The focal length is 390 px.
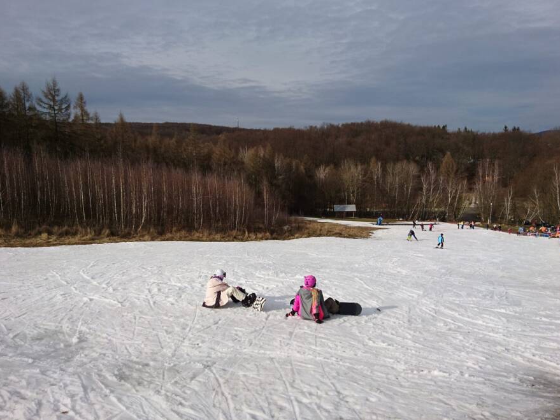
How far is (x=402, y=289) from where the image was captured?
50.2ft

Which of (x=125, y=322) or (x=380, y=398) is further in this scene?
(x=125, y=322)

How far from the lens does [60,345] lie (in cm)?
850

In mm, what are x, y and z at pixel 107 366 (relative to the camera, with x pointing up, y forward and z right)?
(-2993, 7521, -3297)

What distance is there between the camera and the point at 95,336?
909cm

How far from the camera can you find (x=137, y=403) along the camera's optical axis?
610cm

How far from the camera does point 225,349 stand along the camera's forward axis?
8.55 m

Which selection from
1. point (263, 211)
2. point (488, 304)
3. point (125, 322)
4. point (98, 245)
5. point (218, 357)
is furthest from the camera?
point (263, 211)

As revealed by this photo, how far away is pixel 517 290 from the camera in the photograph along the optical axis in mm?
16116

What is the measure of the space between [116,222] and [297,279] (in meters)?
25.0

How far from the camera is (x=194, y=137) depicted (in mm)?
67866

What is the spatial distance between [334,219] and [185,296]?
189 feet

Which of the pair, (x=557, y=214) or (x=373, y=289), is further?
(x=557, y=214)

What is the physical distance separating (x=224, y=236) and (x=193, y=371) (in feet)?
95.9

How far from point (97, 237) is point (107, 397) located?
2708 centimetres

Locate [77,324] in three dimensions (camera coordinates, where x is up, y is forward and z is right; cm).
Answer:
(-288, 984, -508)

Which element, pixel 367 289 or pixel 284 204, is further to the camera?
pixel 284 204

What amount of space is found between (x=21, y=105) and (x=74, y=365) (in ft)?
153

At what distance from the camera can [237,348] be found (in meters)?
8.64

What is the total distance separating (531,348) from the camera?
9.36m

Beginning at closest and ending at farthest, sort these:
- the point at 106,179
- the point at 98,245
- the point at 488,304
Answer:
the point at 488,304 < the point at 98,245 < the point at 106,179

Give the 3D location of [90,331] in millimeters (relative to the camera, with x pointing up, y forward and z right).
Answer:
(-2918, 9403, -4549)

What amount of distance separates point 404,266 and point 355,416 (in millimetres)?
16040
